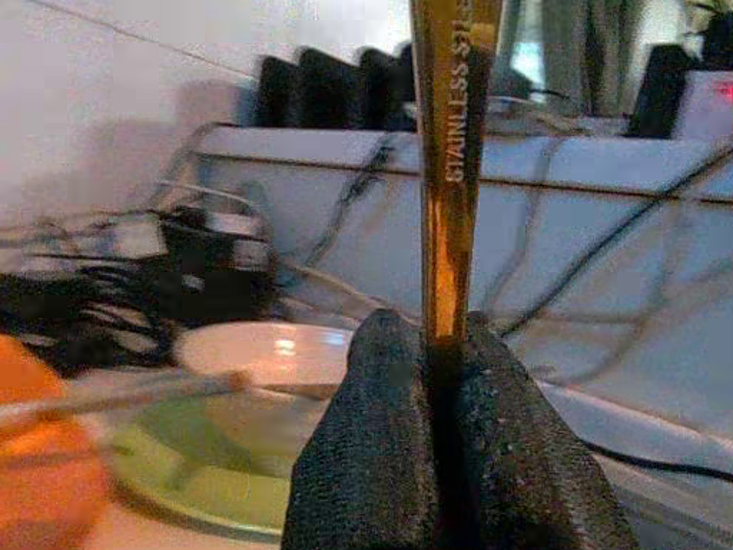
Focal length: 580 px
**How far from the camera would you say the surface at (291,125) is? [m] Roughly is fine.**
0.73

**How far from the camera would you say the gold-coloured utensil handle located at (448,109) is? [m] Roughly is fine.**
0.07

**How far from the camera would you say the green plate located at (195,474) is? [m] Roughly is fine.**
0.32

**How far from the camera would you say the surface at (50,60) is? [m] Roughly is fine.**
0.67

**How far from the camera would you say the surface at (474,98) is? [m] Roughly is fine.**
0.07

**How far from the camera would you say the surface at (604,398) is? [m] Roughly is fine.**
0.42

